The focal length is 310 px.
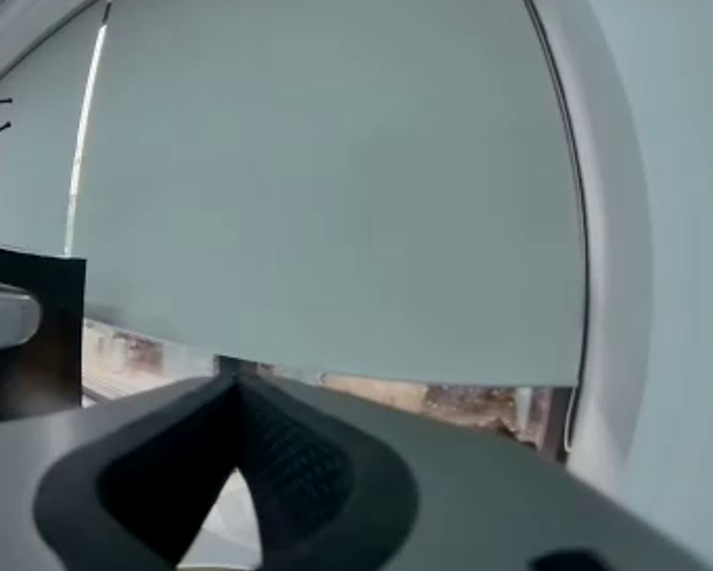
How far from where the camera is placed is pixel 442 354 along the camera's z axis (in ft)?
2.452

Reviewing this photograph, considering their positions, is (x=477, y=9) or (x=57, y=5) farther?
(x=57, y=5)

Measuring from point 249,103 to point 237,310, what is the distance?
59.9cm

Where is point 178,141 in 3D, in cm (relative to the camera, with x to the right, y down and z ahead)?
(-54.4, -45.1, 81.3)

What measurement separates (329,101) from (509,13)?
54.4 cm

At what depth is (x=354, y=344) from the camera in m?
0.775

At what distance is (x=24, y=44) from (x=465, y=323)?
2877 millimetres

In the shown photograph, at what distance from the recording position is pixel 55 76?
2.988 feet

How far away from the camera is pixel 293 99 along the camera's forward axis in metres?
0.754

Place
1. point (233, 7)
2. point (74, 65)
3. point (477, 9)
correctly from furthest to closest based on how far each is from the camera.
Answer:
point (74, 65)
point (233, 7)
point (477, 9)

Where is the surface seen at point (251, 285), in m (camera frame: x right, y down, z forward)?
(-0.268, 0.006, 0.806)

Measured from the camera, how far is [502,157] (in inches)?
27.55

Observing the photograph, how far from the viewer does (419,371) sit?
2.482 feet

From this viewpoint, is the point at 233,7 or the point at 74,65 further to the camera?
the point at 74,65

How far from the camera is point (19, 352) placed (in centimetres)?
49.6

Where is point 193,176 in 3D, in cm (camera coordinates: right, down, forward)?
(-47.5, -31.8, 81.4)

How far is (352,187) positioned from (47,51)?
2.105m

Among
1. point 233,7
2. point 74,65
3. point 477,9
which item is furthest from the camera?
point 74,65

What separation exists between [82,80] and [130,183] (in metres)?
0.743

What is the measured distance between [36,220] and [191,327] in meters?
1.089

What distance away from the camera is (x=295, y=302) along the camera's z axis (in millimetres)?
790

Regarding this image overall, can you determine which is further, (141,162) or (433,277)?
(141,162)

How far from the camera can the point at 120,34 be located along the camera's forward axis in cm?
83.4
